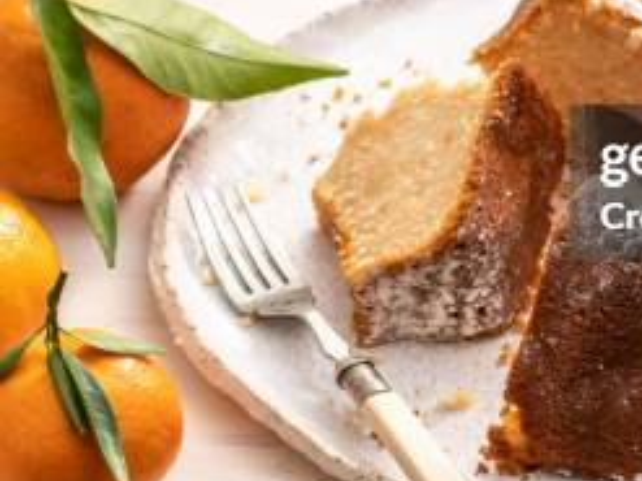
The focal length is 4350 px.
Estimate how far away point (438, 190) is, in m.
1.310
